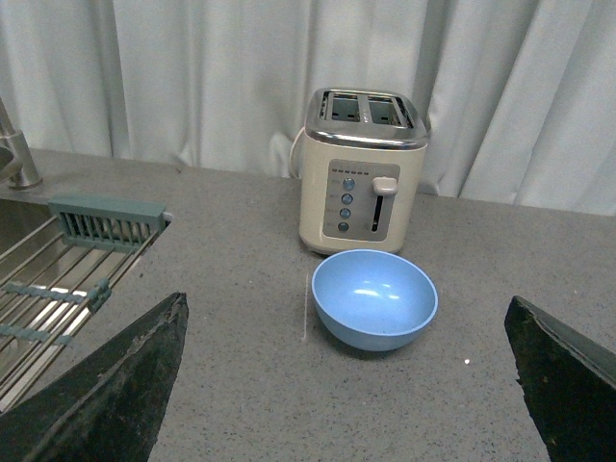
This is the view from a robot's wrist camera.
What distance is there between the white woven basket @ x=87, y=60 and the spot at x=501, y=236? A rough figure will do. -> not in this picture
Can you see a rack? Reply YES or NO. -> YES
